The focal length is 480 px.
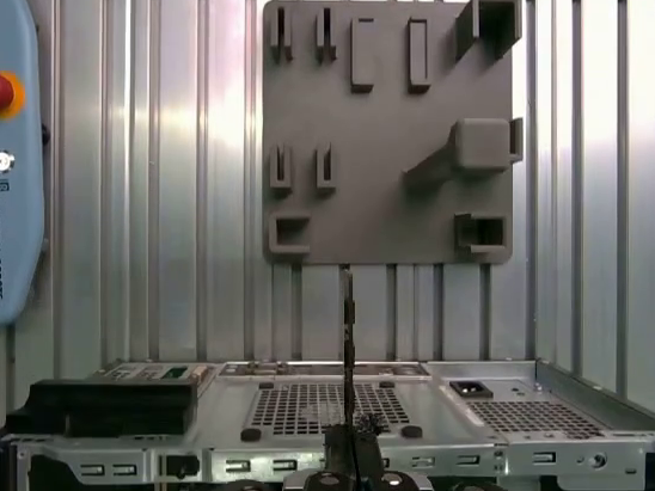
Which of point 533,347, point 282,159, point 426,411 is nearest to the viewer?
point 426,411

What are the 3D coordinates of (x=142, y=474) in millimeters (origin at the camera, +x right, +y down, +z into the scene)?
(-87, 108, 219)

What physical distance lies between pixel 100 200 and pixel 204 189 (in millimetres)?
86

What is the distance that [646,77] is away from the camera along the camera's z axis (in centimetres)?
40.7

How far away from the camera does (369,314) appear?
1.302ft

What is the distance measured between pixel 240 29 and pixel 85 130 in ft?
0.51

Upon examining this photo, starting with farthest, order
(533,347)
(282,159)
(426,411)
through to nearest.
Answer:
1. (533,347)
2. (282,159)
3. (426,411)

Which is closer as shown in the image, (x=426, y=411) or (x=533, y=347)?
(x=426, y=411)

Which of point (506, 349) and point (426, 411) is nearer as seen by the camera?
point (426, 411)

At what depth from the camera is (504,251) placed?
0.36 m

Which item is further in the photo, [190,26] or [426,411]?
[190,26]

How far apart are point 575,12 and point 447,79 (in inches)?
5.15

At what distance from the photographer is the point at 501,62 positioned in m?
0.40

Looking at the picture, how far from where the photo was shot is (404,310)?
39.8cm

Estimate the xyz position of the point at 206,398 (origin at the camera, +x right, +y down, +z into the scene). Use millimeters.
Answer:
(-76, 96, 294)

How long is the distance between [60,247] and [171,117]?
0.14 m

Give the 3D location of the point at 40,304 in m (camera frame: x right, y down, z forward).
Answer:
(-0.238, 0.048, 0.384)

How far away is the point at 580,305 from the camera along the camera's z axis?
1.324ft

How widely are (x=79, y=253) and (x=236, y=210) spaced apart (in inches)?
5.28

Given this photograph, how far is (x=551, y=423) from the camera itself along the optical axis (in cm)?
28.8

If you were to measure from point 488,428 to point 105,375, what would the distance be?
0.27 metres

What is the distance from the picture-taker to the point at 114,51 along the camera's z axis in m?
0.39

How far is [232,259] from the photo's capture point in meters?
0.39
